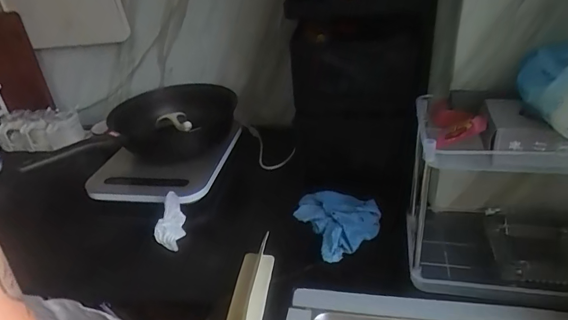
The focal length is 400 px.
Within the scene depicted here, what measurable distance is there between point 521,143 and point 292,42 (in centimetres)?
52.5

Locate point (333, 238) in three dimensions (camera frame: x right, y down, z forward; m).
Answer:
(0.090, 0.141, 0.728)

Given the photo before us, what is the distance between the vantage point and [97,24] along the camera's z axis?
1068mm

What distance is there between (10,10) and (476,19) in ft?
3.680

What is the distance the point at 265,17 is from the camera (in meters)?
0.899

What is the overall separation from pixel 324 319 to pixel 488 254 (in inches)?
11.86

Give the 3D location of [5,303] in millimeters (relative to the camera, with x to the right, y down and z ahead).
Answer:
(-156, 80, 224)

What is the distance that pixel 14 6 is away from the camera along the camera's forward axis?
105.3 centimetres

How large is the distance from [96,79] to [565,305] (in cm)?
118.1

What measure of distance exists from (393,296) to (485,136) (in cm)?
28.8

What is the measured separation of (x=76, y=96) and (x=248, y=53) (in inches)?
20.80

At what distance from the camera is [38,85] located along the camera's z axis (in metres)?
1.143

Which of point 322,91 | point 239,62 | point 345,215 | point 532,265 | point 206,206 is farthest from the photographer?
point 239,62

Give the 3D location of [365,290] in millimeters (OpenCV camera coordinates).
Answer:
(131, 209, 645)

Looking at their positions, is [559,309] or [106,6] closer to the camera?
[559,309]

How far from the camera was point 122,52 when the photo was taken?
1107mm

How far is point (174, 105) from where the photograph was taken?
1.026 meters

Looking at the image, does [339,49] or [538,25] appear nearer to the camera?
[538,25]

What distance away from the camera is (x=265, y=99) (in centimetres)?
105.7

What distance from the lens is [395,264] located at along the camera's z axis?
0.691 metres

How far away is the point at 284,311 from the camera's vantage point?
0.651 m

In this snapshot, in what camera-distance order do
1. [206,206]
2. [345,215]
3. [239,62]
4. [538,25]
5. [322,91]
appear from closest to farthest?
[538,25] → [345,215] → [322,91] → [206,206] → [239,62]

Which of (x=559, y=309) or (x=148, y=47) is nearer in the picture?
(x=559, y=309)
